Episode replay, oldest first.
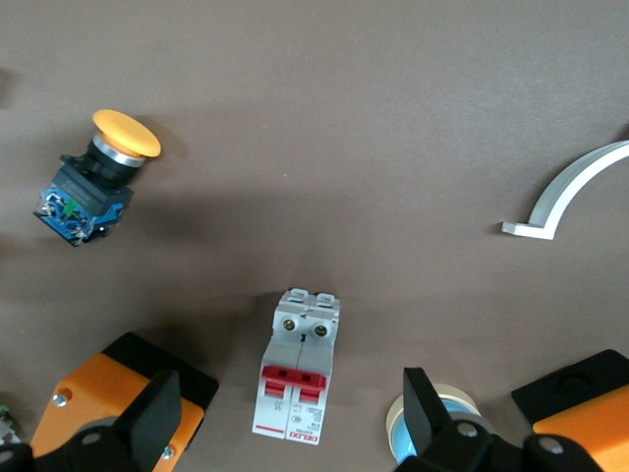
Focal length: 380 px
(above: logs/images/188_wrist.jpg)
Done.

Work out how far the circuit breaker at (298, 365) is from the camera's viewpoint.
Approximately 19.0 cm
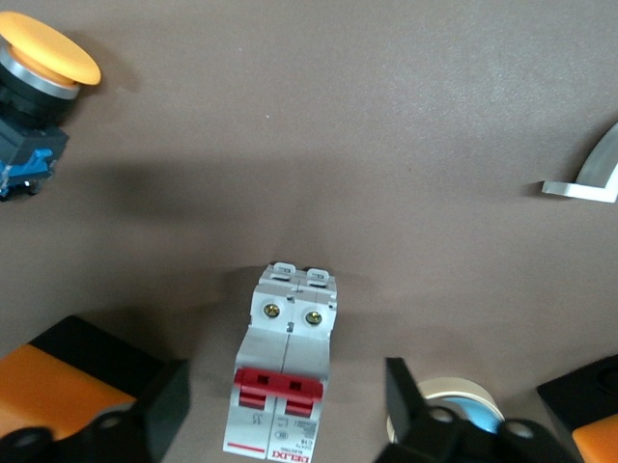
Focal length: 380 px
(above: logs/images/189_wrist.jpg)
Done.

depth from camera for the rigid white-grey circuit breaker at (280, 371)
Approximately 13.7 cm
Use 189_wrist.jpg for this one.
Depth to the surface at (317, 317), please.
Approximately 15.6 cm
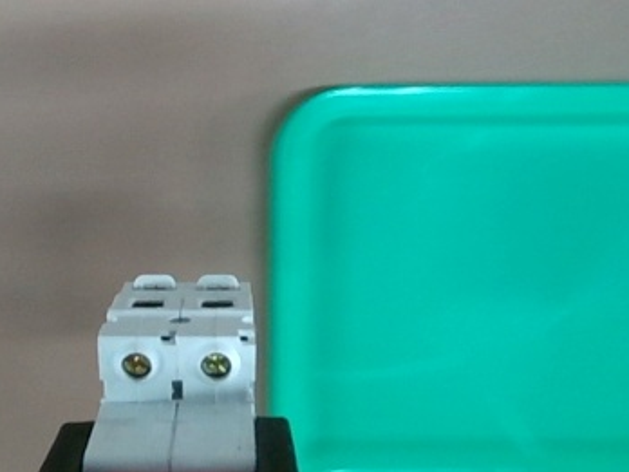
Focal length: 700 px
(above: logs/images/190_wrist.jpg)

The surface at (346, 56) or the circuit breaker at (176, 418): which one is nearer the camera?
The circuit breaker at (176, 418)
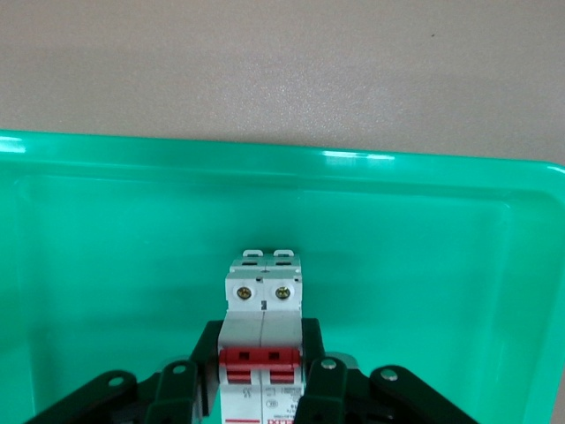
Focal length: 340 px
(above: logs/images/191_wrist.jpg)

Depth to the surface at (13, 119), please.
Approximately 17.9 cm
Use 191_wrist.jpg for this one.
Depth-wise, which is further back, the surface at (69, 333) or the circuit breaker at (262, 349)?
The surface at (69, 333)
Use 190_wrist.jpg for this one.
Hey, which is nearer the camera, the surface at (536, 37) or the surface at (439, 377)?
The surface at (536, 37)
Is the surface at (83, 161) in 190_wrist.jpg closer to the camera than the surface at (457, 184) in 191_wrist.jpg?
No
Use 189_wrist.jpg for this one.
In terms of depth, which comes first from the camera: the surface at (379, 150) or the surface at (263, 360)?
The surface at (263, 360)
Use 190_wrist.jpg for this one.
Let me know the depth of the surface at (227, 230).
Approximately 38.1 cm
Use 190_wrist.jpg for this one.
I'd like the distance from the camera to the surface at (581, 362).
Approximately 43.2 cm
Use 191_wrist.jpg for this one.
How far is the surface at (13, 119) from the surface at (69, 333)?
Approximately 12.6 cm
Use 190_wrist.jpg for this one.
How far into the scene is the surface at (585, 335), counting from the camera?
Approximately 42.6 cm
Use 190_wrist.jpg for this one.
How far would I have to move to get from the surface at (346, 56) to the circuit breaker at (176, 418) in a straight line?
Approximately 25.0 cm
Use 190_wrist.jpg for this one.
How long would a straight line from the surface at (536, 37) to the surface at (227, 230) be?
Approximately 18.8 cm
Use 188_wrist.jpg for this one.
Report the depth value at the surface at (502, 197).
Approximately 22.8 cm
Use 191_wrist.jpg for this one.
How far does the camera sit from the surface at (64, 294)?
Approximately 20.0 cm
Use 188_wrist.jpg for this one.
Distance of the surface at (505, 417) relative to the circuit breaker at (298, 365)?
Approximately 16.2 cm
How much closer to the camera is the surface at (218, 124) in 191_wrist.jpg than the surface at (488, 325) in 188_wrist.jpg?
6.2 cm
